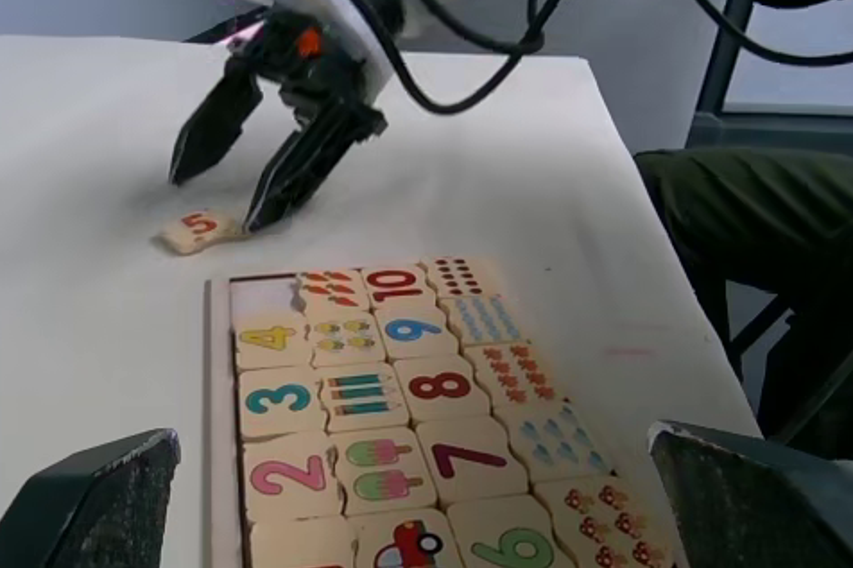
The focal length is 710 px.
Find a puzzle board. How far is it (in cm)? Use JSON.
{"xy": [423, 507], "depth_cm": 20.2}
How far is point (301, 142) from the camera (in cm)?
34.0
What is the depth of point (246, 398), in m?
0.24
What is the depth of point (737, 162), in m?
0.90
